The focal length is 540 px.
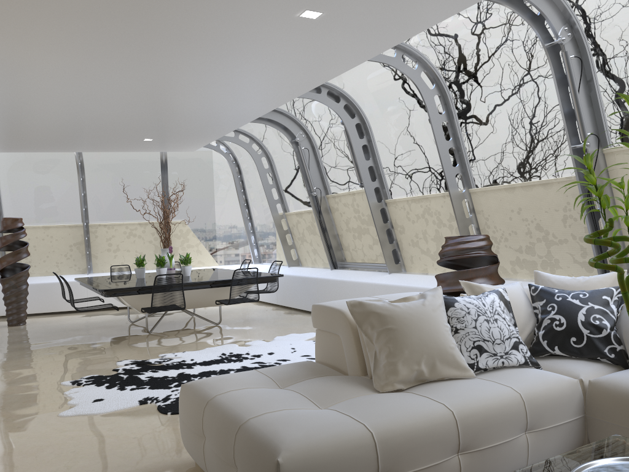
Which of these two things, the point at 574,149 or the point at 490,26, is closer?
the point at 574,149

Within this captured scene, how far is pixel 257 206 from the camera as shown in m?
11.2

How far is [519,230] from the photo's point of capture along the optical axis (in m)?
5.65

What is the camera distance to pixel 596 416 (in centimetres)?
290

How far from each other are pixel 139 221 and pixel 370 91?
20.5ft

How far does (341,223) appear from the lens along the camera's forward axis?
8542mm

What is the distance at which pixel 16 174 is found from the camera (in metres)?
10.3

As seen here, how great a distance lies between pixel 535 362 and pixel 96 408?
10.8ft

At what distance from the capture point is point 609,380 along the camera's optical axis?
2.89 meters

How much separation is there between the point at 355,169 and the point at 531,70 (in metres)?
2.82

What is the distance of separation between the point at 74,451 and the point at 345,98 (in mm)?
5236

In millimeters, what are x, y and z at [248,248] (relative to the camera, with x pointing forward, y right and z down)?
(11871, -1439, 274)

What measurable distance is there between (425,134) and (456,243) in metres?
1.87

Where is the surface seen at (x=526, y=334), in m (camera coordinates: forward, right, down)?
(3.42, 1.33, 0.62)

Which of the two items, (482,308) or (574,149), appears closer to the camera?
(482,308)

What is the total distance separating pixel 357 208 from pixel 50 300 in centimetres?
637

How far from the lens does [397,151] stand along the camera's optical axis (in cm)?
696

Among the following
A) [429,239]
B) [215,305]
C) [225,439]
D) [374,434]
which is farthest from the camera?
[215,305]

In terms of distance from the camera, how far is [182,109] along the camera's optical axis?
6.64 metres

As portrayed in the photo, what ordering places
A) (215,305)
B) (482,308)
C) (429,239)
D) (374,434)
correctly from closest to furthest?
(374,434), (482,308), (429,239), (215,305)

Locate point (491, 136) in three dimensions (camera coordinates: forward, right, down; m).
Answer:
(5.64, 1.83, -1.03)

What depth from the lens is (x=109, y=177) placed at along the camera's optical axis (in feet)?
35.1

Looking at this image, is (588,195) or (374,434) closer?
(374,434)
